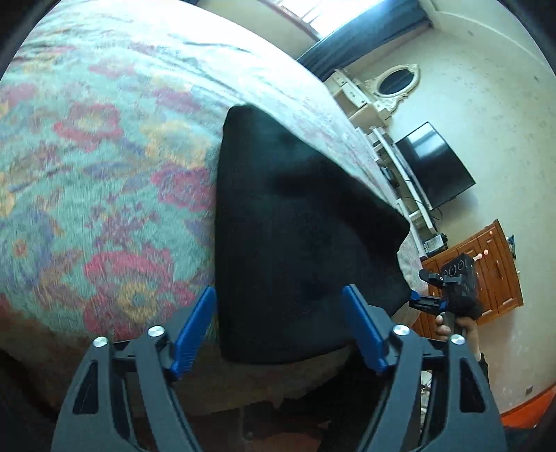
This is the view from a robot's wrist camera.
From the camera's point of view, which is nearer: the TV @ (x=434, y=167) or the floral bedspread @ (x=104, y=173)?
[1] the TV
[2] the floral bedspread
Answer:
2
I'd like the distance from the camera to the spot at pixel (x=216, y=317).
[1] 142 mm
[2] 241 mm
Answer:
1
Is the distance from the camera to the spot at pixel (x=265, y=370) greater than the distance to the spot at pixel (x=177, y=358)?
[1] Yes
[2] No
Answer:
1
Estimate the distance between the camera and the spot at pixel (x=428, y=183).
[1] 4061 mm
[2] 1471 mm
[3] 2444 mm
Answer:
2
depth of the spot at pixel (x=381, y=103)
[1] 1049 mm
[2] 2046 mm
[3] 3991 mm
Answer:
2
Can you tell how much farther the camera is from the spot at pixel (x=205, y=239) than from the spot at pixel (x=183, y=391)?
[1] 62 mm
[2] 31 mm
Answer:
1
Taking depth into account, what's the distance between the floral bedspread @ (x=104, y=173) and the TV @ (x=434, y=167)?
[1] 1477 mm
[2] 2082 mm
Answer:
2
